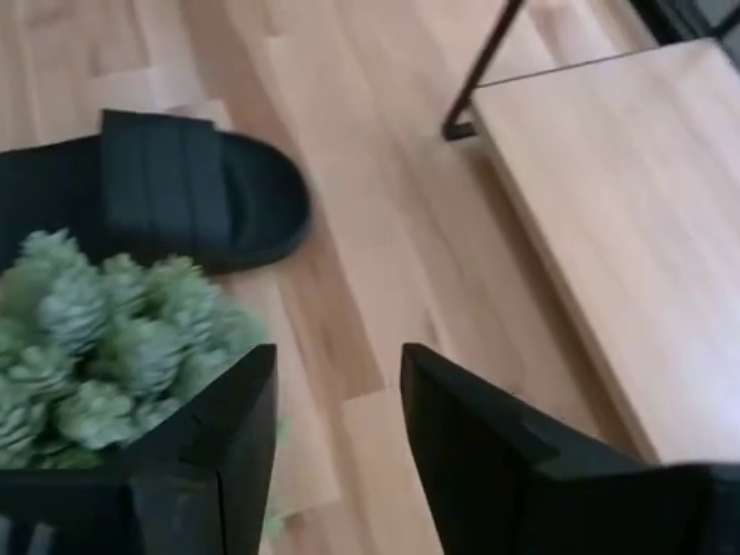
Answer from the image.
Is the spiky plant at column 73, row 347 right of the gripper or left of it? Left
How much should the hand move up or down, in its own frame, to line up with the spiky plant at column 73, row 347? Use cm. Down: 2.4 cm
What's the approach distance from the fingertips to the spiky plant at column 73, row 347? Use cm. 5.1 cm
